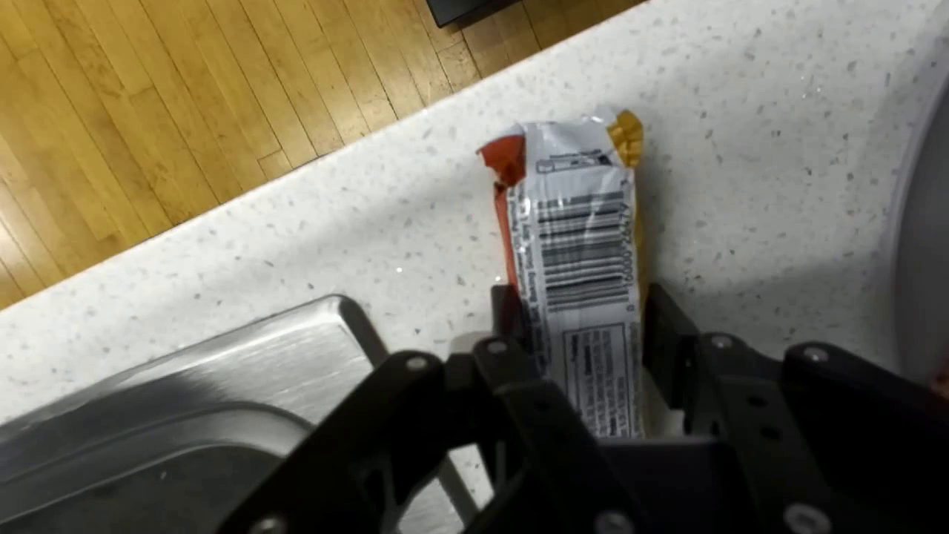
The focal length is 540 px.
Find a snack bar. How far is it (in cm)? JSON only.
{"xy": [586, 245], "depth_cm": 14.9}
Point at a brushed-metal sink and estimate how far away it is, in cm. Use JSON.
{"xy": [319, 340], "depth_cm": 19.2}
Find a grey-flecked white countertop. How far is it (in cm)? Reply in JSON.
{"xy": [742, 89], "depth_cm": 15.8}
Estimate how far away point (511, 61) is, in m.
0.974
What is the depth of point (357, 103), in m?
1.020
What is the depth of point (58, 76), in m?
1.075
